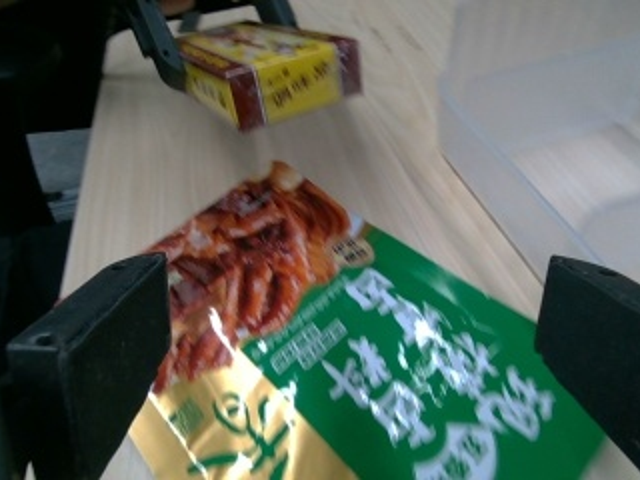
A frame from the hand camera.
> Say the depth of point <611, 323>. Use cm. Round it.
7cm, roughly.
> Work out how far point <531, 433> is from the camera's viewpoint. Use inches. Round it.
Its depth is about 7in.
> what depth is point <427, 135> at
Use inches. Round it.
Maybe 12in.
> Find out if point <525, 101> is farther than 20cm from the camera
yes
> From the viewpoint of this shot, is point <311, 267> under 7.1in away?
no
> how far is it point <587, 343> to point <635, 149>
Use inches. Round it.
Roughly 10in in a straight line.
